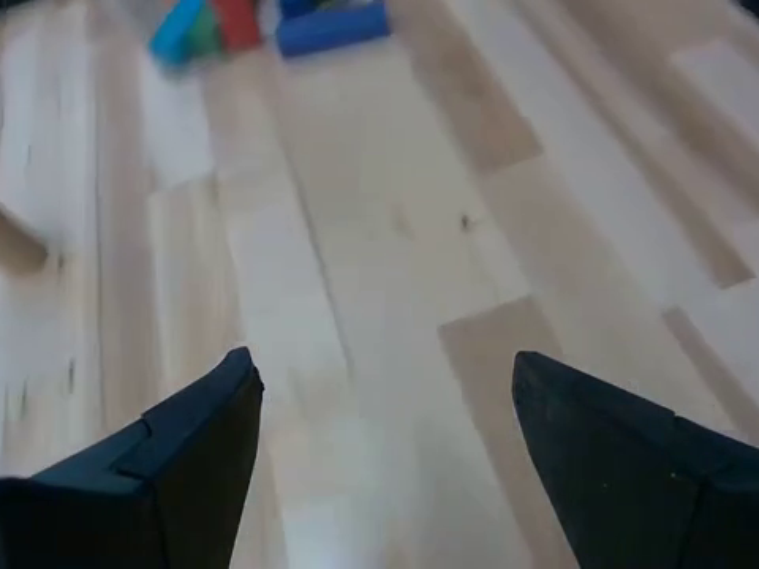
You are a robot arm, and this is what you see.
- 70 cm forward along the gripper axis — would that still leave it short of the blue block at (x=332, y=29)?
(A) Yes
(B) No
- B
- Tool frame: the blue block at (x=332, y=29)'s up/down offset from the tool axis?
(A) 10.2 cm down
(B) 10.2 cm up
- B
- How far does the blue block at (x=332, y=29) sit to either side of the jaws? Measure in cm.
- 1.6 cm left
